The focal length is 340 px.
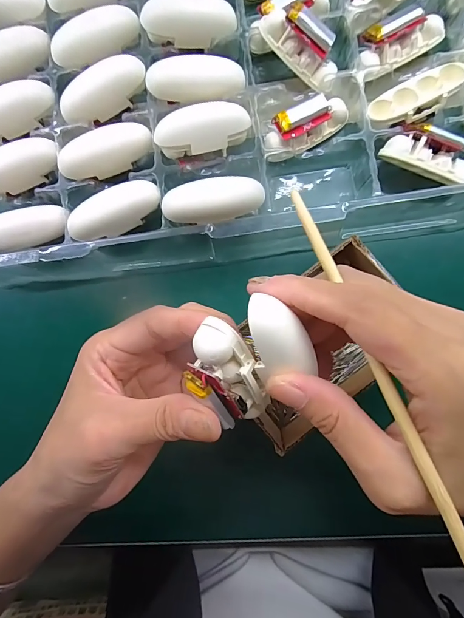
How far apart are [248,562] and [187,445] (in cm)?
10.6

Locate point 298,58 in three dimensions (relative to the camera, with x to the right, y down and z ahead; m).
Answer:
(0.046, -0.173, 0.232)

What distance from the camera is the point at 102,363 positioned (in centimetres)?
17.4

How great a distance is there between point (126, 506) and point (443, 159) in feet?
1.14

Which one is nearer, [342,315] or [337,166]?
[342,315]

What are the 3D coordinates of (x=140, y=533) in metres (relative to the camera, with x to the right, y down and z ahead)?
(-0.074, 0.181, 0.278)

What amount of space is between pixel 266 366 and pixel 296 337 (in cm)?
1.7

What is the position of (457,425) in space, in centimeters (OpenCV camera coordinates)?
(7.7, 3.9, 11.8)

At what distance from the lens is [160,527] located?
0.940ft

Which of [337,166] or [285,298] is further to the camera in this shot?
[337,166]

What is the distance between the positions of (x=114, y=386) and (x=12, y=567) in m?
0.14

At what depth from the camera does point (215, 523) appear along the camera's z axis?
0.31 m

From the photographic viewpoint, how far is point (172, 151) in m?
0.23

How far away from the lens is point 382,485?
0.417ft

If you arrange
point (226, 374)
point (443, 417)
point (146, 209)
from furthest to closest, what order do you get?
point (146, 209) → point (226, 374) → point (443, 417)

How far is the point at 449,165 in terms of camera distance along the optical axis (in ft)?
0.73

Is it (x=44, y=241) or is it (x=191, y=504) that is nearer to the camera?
(x=44, y=241)

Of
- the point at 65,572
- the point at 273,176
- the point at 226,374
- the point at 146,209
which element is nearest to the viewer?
the point at 226,374

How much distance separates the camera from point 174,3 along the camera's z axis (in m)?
0.22

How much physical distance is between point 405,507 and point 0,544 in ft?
0.69

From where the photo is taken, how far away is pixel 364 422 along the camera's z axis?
0.13m

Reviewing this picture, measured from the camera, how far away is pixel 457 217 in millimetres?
240
